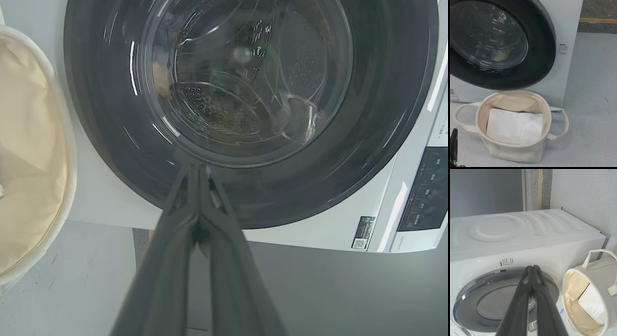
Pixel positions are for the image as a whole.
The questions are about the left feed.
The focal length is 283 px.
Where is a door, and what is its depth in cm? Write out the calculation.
Position in the image: (385, 57)
Edges: (70, 85), (428, 85)
Apparent span = 428 - 70 = 358 px
Real span: about 48.6 cm
Depth = focal length * real span / apparent span = 283 * 48.6 / 358 = 38.4 cm
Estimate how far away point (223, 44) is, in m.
0.433
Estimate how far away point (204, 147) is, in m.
0.472
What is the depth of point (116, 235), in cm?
116.6
